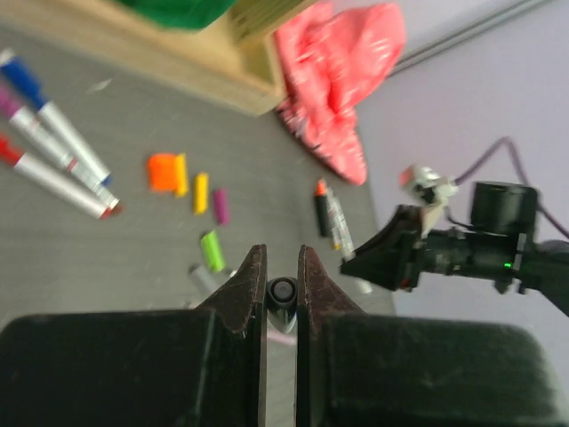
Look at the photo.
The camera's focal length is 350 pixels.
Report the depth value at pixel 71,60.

Somewhere near 0.297 m.

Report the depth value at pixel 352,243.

Somewhere near 0.685 m.

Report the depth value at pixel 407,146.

Somewhere near 0.875 m.

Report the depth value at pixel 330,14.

Somewhere near 0.604 m.

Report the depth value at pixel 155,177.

Somewhere near 0.328 m.

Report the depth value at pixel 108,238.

Somewhere near 0.284 m.

